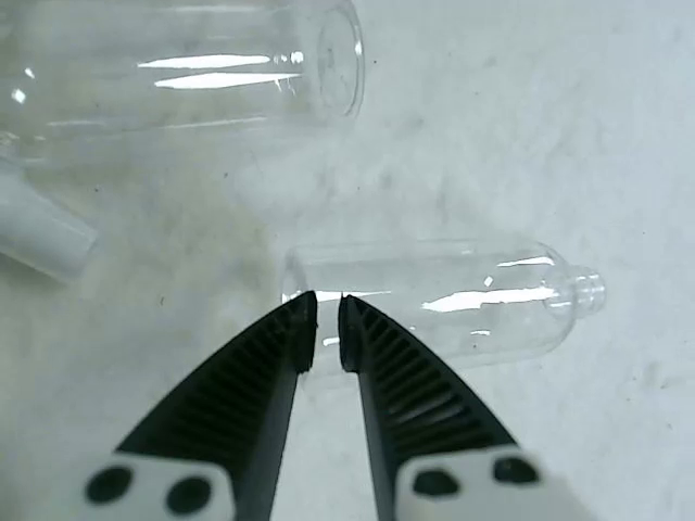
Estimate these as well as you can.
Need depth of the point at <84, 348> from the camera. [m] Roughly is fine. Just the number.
0.17
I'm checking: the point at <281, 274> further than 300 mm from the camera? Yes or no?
No.
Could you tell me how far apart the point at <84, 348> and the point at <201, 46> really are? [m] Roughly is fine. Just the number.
0.11
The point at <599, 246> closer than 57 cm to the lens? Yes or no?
Yes.
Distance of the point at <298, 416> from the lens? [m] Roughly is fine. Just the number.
0.19
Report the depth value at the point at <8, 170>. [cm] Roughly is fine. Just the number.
15
